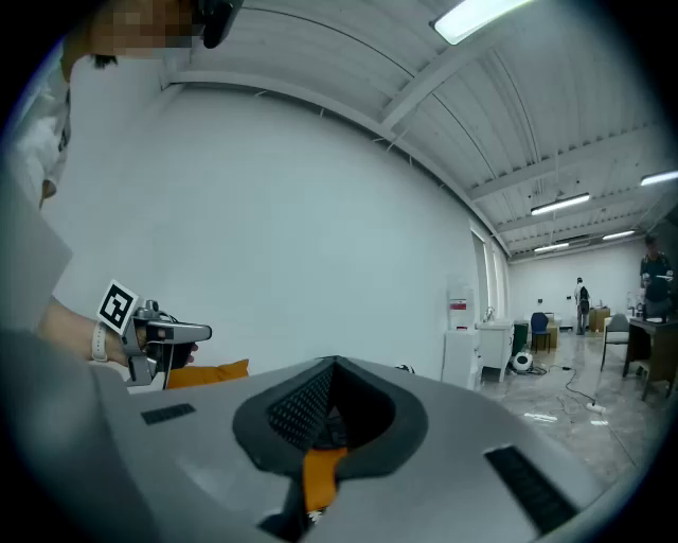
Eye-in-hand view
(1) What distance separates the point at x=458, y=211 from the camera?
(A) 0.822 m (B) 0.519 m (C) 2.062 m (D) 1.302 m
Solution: (C)
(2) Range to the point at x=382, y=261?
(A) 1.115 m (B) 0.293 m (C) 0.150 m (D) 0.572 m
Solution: (A)
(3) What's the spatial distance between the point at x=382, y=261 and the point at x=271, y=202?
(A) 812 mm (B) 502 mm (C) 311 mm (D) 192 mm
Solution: (A)
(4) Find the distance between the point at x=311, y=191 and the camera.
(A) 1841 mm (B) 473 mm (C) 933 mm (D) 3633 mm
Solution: (C)
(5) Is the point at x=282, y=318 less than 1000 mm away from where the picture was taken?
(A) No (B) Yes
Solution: (B)
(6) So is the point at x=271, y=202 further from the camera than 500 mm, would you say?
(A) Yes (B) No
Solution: (A)
